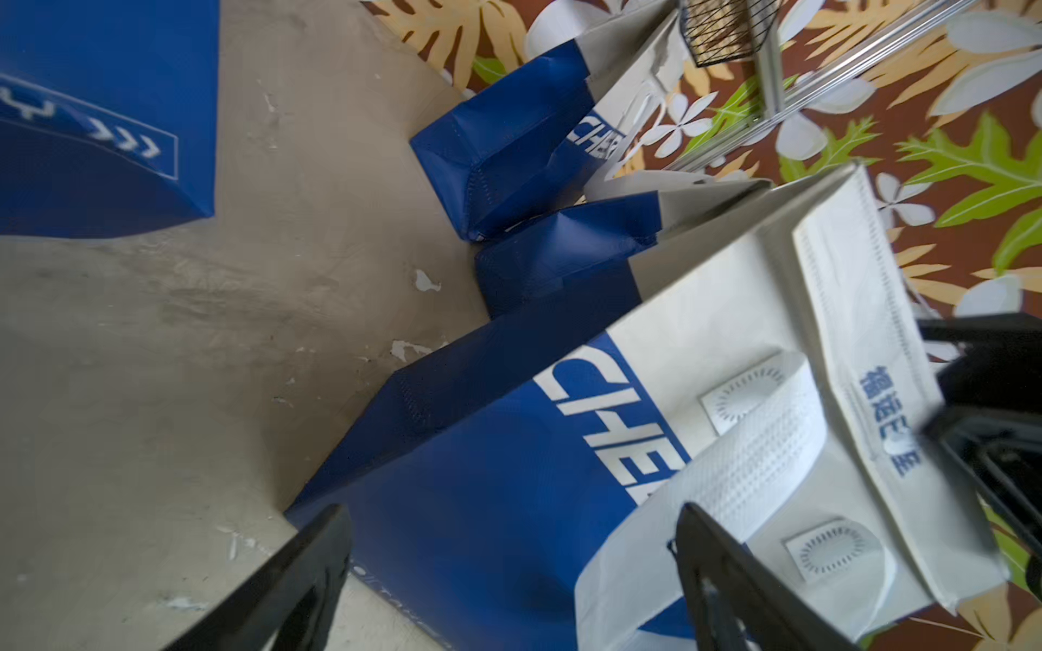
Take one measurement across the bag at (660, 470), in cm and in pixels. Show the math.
Real size ≈ 26.3 cm
Edge pixels: (360, 576), (932, 374)
Apparent size = sqrt((932 - 360)^2 + (576 - 374)^2) = 607 px
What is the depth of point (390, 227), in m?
0.33
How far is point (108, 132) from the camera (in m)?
0.10
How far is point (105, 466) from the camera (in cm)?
15.1
